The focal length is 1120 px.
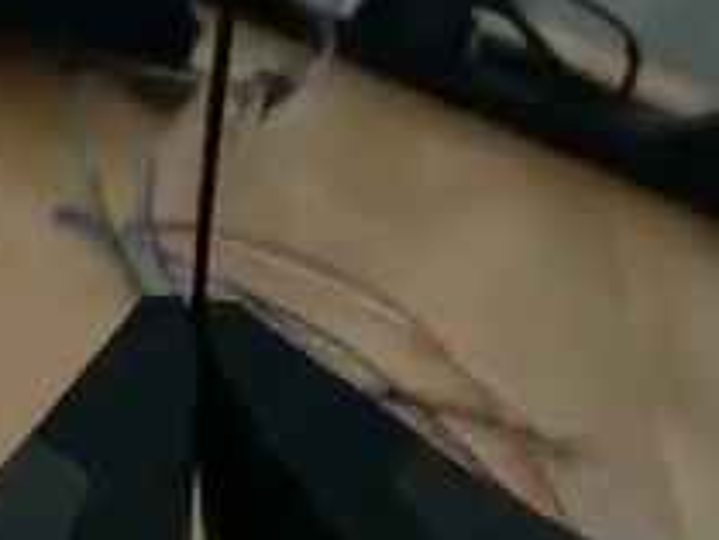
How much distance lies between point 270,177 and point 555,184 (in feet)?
0.527

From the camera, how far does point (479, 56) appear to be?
0.567 m

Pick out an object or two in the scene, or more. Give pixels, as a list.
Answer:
- ziptie (215, 115)

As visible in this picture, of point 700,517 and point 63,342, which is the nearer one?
point 63,342

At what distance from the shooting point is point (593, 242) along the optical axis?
51.0 cm

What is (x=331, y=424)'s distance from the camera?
8.1 cm

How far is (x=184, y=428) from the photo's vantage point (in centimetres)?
7.8

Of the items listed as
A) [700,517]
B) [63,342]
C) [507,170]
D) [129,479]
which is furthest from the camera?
[507,170]

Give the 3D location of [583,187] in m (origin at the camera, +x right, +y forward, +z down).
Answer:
(0.099, 0.550, -0.040)

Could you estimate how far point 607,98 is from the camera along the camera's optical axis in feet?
1.928

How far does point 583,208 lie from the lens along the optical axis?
533mm

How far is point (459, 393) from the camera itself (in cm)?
38.0

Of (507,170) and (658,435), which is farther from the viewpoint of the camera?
(507,170)

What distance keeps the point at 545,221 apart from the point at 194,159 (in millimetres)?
164

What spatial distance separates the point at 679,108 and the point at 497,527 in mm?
560

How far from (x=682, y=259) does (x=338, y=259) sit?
19.2 cm

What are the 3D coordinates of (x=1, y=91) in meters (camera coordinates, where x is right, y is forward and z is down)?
(-0.133, 0.397, -0.066)

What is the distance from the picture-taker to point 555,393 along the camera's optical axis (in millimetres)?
406
